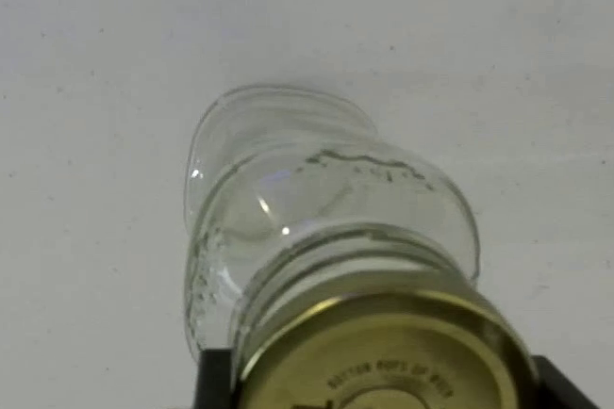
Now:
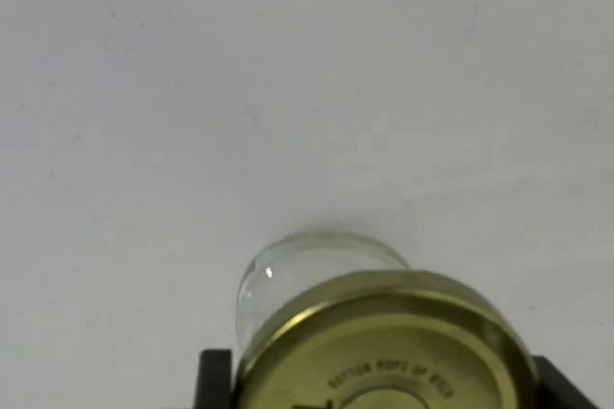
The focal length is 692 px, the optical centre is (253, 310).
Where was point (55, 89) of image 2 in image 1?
out of view
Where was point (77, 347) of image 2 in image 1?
out of view
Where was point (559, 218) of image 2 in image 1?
[514, 116]
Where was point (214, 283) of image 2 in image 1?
[167, 142]
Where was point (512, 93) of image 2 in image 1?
out of view
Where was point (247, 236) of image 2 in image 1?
[212, 89]
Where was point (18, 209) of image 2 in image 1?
out of view
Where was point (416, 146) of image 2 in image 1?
[394, 14]
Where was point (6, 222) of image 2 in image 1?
out of view
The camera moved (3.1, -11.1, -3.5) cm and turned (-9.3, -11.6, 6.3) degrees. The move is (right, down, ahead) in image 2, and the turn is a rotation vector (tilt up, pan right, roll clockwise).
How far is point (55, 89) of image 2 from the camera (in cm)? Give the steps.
Same point in image 1: out of view, so can't triangulate
Depth ≈ 28.6 cm
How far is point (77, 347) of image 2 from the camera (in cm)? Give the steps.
Same point in image 1: out of view, so can't triangulate
Depth ≈ 36.0 cm
